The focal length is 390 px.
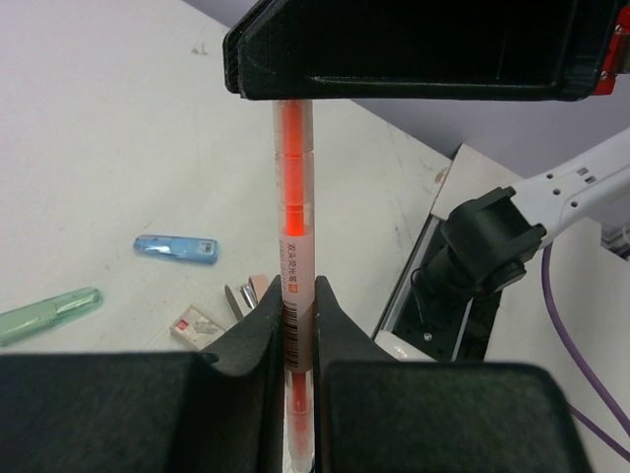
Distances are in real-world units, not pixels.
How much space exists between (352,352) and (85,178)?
0.457m

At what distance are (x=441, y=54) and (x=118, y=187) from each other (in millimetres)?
433

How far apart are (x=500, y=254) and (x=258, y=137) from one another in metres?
0.355

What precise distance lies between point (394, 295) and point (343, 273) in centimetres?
7.0

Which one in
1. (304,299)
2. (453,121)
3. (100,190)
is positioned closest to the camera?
(304,299)

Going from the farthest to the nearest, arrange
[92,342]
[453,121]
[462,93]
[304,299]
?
[453,121] → [92,342] → [304,299] → [462,93]

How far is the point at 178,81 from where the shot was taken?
0.562 meters

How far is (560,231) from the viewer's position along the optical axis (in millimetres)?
358

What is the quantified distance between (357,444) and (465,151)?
2.243 ft

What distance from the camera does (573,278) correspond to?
55.6 cm

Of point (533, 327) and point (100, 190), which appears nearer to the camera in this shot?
point (100, 190)

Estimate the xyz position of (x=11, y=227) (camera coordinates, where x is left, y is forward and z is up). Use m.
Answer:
(0.309, 0.378, 0.012)

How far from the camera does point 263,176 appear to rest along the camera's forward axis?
505 mm

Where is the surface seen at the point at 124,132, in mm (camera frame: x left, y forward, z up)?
(249, 482, 135)

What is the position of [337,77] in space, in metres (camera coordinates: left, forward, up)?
(-0.003, 0.083, 0.035)

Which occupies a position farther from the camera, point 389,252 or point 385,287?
point 389,252

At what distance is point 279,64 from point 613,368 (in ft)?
1.959

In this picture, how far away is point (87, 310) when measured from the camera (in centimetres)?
35.5

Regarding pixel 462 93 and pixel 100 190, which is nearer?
pixel 462 93

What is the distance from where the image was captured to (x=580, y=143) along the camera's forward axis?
57.9cm

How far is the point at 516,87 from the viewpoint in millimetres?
93

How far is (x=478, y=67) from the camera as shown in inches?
3.75

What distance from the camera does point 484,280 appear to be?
0.374 metres
